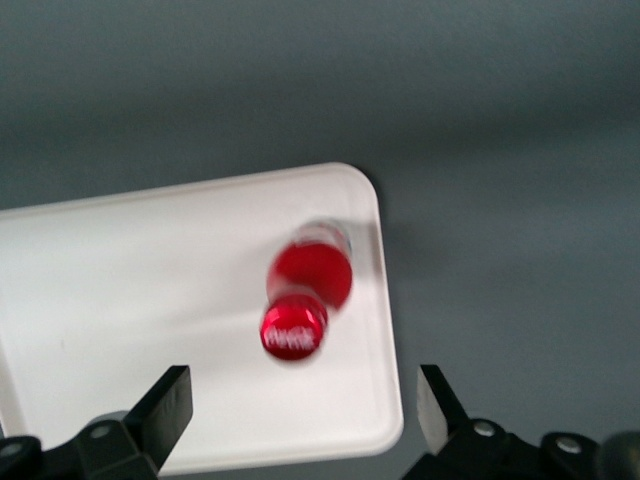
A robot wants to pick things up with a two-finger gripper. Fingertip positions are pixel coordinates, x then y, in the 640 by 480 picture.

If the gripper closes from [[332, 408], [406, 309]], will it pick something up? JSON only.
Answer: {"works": false, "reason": "misses"}

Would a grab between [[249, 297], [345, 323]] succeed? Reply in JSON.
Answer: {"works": true}

